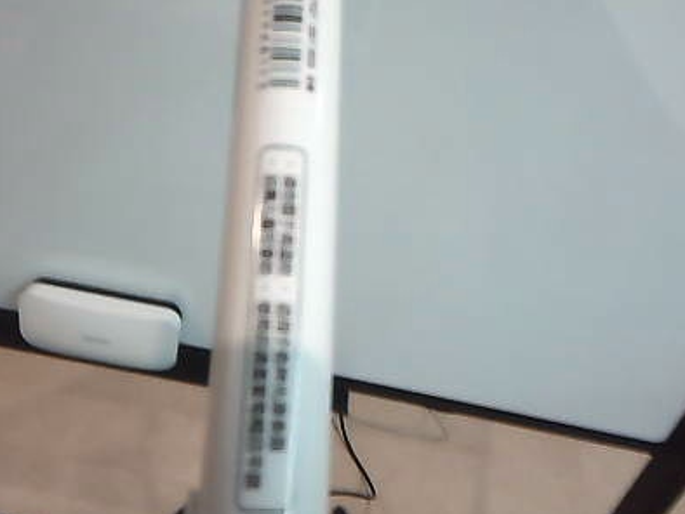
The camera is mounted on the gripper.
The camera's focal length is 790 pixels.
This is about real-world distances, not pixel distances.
**How much distance lies between the spot at pixel <134, 223> and the spot at pixel <206, 292>, point to point?**
Around 84 mm.

**is the camera less than 400 mm away from the spot at pixel <206, 292>
True or false?**
false

**i need the depth for the spot at pixel <334, 492>**
Maybe 1400 mm.

**Measure how far the spot at pixel <216, 49> and the spot at pixel <444, 138> are from each other.**
I'd say 163 mm.

**What depth does the camera see the spot at pixel <134, 223> at?**
Roughly 606 mm from the viewpoint.

**Can you measure the spot at pixel <651, 299> to the spot at pixel <673, 337>?**
Just about 46 mm.

**i need the depth for the spot at pixel <673, 337>**
Approximately 631 mm.

